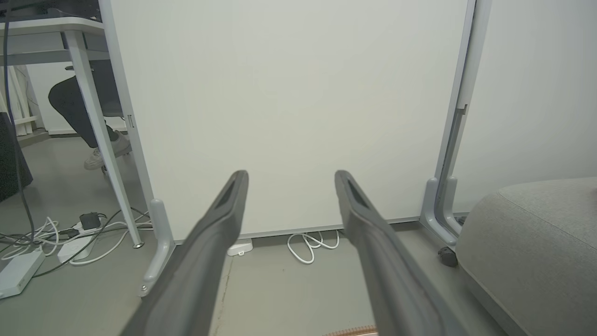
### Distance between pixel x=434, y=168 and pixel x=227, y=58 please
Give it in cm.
It's about 77.0 cm.

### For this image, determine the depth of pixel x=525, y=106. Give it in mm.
Roughly 763 mm.

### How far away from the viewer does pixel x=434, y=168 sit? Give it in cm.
Estimated at 81.2 cm.

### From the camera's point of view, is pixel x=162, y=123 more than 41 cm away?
yes

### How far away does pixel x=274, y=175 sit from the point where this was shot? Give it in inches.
Its depth is about 29.3 in.

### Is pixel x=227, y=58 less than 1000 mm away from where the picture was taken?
yes

